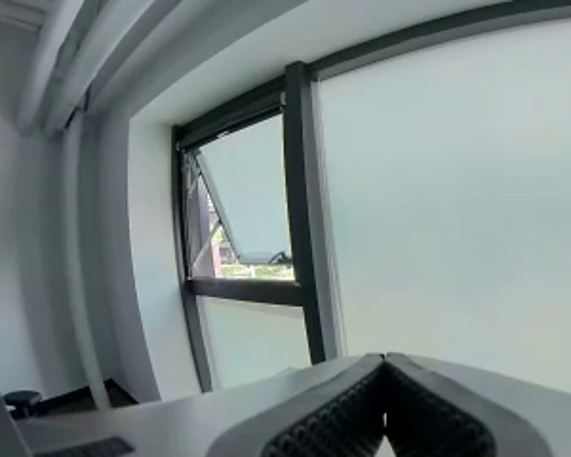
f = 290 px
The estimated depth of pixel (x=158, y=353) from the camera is 148.8 cm.
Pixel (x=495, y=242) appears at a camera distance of 67.5 cm.
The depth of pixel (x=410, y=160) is 83.2 cm.
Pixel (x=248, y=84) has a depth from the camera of 116.8 cm.
